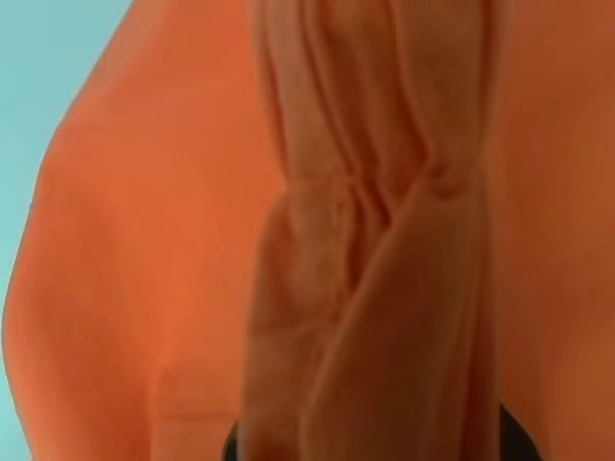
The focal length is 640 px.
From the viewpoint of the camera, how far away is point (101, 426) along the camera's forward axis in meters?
0.118

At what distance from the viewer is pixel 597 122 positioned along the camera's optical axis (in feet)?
0.474

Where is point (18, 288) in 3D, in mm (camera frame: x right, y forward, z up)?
(-62, 135, -12)

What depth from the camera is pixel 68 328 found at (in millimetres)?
127

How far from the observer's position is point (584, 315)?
13.6cm

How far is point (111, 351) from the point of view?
0.126 metres

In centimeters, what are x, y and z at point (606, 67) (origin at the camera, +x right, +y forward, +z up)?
(6.6, 14.7, 3.6)

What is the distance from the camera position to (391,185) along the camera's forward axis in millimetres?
71

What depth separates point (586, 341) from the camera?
0.442ft

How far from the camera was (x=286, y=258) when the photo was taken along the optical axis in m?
0.072

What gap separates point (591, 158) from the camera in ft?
0.469

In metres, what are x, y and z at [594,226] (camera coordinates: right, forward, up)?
(0.061, 0.139, 0.001)
